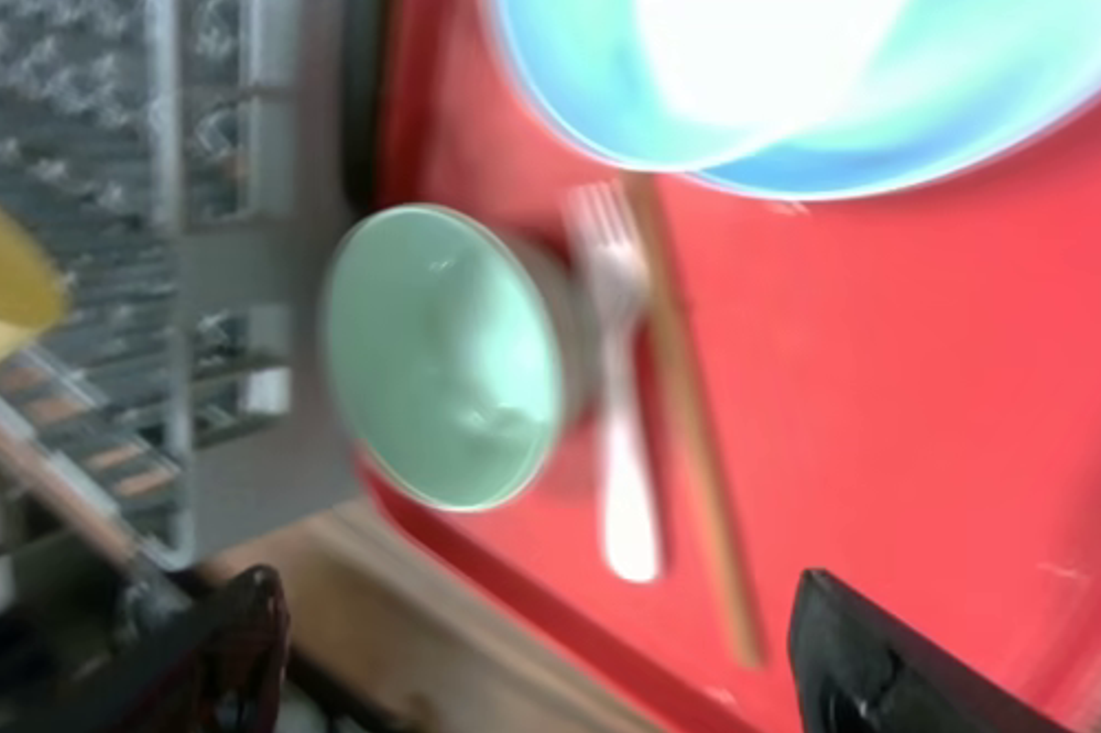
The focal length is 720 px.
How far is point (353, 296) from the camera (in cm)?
30.1
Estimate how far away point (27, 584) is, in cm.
215.8
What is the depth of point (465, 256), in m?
0.304
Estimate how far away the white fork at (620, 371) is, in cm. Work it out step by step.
Real size ≈ 16.0 cm
Opposite edges: (599, 183), (644, 581)
Size in the image = √((644 − 599)² + (581 − 183)²) = 401 px
Depth = focal length × real size / size in the image = 720 × 16.0 / 401 = 28.7 cm
